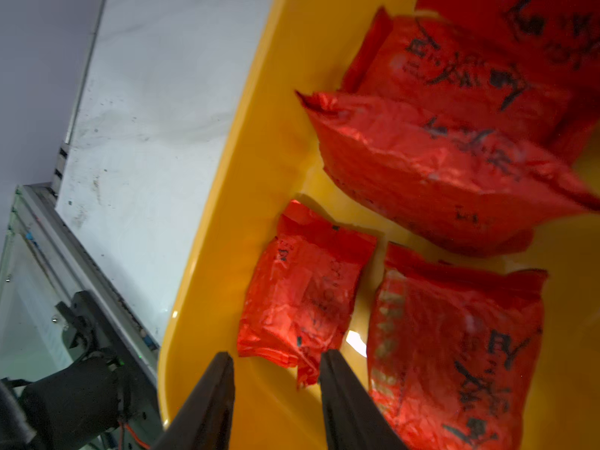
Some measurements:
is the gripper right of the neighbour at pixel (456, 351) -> no
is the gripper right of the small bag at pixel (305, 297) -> no
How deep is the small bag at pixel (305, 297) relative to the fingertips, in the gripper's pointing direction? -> 40 millimetres
